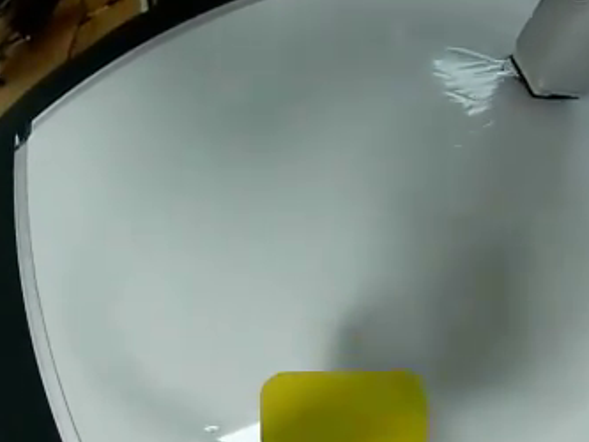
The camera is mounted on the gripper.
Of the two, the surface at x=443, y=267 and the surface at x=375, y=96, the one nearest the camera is the surface at x=443, y=267.
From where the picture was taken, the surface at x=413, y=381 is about 9.2 cm away.
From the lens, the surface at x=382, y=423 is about 8.7 cm away.
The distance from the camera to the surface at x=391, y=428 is 8.6 cm.
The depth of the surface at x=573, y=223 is 17.5 cm.
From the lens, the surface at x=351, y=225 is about 19.4 cm away.
